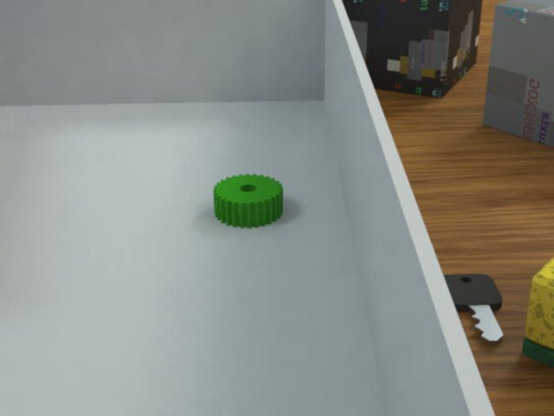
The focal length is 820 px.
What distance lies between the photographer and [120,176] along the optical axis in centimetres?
40.0

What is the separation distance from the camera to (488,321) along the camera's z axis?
28.9cm

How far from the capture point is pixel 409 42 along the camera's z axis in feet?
1.628

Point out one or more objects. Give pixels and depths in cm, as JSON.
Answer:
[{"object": "gear", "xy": [248, 201], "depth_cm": 34.8}]

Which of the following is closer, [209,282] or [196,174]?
[209,282]

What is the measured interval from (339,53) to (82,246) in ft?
0.479

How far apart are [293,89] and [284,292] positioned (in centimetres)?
21.0

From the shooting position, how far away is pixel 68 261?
1.078ft

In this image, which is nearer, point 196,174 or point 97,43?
point 196,174

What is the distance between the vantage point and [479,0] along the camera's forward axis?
536 mm

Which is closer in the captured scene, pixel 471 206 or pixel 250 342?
pixel 250 342

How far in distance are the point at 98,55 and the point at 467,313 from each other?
0.920 ft

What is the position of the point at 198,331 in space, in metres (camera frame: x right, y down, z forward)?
(-0.027, 0.043, 0.285)

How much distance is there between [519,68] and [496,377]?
0.217 metres

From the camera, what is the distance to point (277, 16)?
0.470 meters

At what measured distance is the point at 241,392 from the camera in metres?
0.256

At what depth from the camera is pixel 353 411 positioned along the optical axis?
248 millimetres

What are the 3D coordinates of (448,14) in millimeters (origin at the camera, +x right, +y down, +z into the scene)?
(100, -112, 478)
